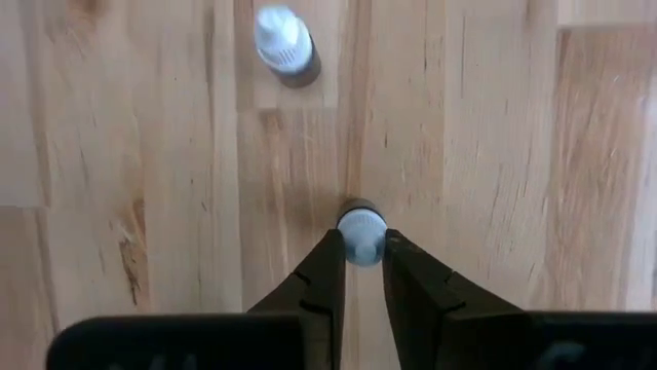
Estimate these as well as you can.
Is the small food coloring bottle seen at (360, 233) nearer to the point the photo was taken from than the desk seen at (493, 154)? Reply YES or NO. YES
What's the straight distance from the small food coloring bottle seen at (360, 233) over to the desk seen at (493, 154)? Tell me briefly. approx 7.2cm
Camera-to-surface at (248, 91) range? Tell me briefly. The surface at (248, 91) sits about 14.1cm away.
Quick check: how far is the surface at (272, 113) from the surface at (458, 126)? Tell me briefly. They're about 7.8cm apart.
How far from the camera would you say the surface at (625, 290) is? Tell me briefly. The camera is 13.8cm from the surface at (625, 290).
Find out if the surface at (491, 266) is farther than 30cm from the camera
Reply YES or NO. NO
What distance separates the surface at (248, 91) from the surface at (573, 107)? Tell me briefly. Best guess: 13.4cm.
